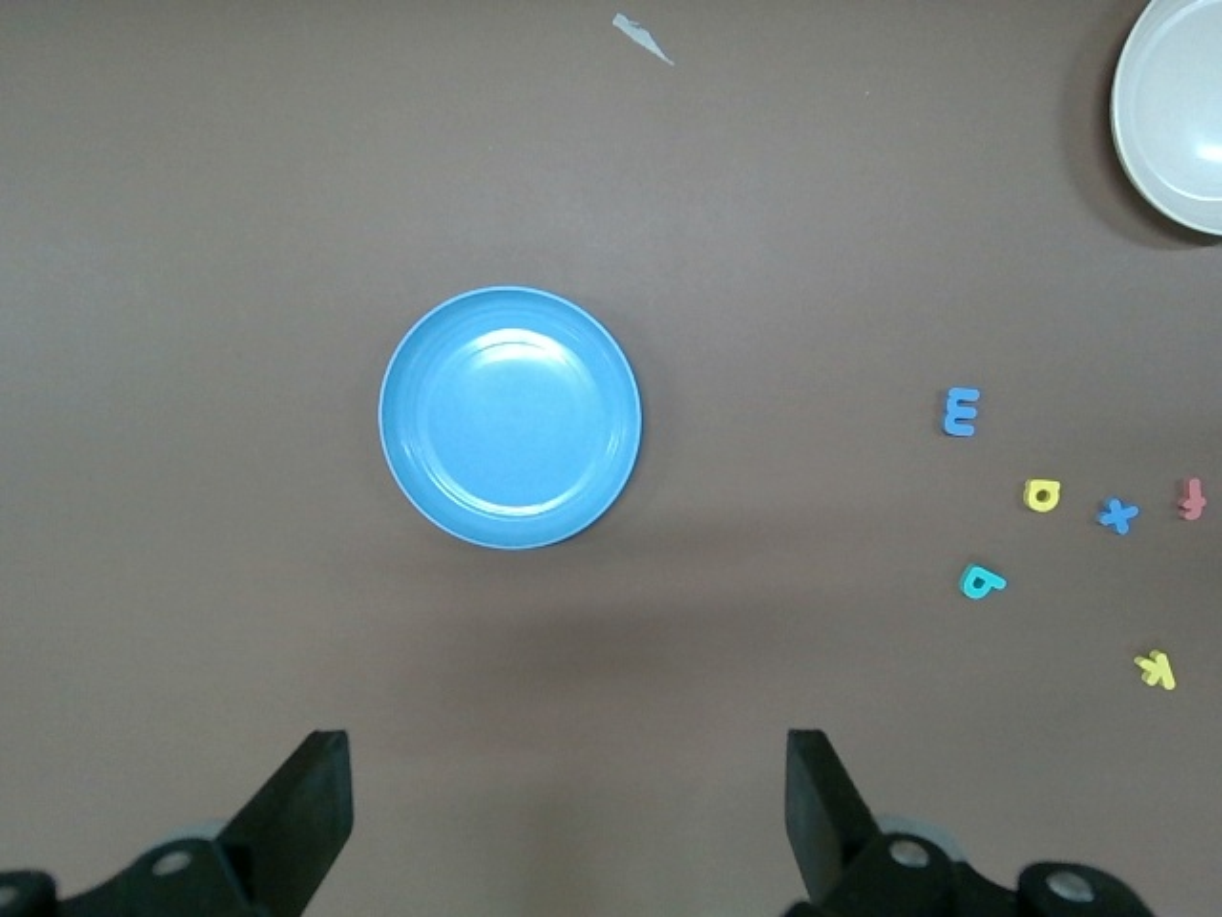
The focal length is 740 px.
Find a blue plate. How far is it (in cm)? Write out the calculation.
Location: (510, 400)
Edges: (380, 417), (640, 417)
Size in pixels = 640 - 380 = 260 px
Actual size ~ 19.7 cm
Depth = focal length * actual size / size in pixels = 740 * 19.7 / 260 = 56.1 cm
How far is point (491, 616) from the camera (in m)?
0.60
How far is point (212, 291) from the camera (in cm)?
56.8
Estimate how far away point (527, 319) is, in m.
0.56
